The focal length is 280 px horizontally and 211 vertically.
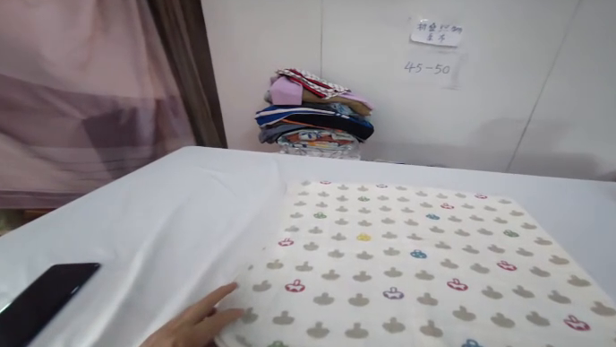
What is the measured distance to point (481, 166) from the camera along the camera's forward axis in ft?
4.52

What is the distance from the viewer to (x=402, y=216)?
23.20 inches

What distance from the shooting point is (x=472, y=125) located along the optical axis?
1.25 metres

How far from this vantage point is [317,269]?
0.47m

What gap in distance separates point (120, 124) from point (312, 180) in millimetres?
1154

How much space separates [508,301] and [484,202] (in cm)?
30.5

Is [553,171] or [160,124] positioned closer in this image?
[553,171]

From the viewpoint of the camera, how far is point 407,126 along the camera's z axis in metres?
1.31

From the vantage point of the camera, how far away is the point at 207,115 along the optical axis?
71.51 inches

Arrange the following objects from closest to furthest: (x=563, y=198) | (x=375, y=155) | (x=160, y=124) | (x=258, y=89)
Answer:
(x=563, y=198)
(x=258, y=89)
(x=375, y=155)
(x=160, y=124)

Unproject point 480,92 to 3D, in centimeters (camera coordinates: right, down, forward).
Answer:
(79.6, -49.3, 115.5)

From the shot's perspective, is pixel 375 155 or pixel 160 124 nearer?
pixel 375 155

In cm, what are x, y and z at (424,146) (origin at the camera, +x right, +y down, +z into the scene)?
(60.6, -18.6, 137.1)

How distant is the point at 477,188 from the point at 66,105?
1559 mm

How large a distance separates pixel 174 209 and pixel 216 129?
4.499ft

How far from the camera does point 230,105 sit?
4.618ft

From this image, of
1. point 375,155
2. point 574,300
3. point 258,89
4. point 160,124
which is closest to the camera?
point 574,300

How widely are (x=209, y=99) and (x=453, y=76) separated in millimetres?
1372

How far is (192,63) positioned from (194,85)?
15.1cm

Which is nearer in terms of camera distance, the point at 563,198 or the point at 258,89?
the point at 563,198

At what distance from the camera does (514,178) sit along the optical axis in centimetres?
71.5

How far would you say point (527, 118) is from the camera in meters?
1.18

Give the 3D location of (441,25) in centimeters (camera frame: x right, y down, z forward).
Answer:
(54.5, -79.8, 101.7)
